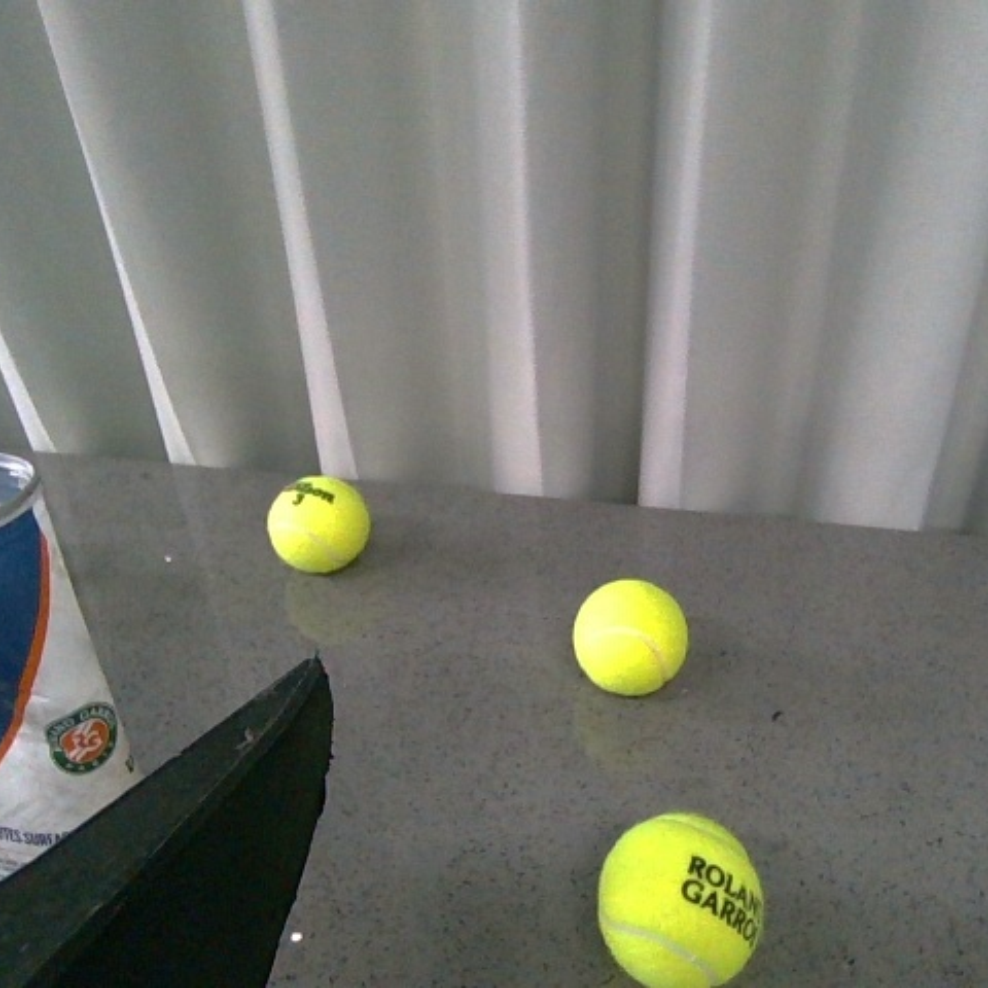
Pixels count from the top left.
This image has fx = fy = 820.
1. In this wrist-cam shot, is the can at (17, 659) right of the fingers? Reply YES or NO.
NO
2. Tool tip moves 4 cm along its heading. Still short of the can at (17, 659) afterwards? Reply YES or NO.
YES
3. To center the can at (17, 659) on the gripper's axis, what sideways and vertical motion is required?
left 17.8 cm, down 9.0 cm
